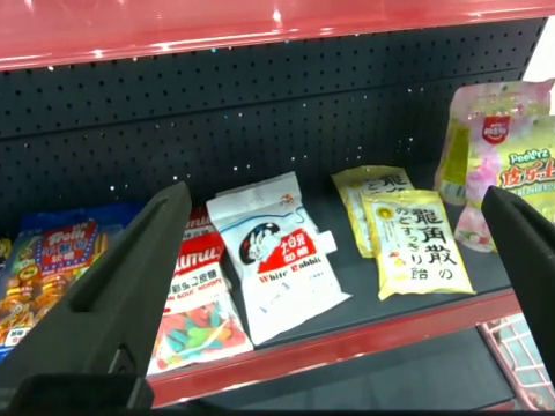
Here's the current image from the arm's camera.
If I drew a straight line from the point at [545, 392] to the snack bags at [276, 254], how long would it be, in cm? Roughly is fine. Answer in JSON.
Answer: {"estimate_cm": 73}
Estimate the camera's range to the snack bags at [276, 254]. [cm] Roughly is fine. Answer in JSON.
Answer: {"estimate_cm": 52}
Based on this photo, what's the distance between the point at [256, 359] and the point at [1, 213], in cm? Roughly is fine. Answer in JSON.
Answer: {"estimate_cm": 45}
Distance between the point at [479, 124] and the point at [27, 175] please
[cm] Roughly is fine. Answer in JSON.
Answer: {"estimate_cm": 64}
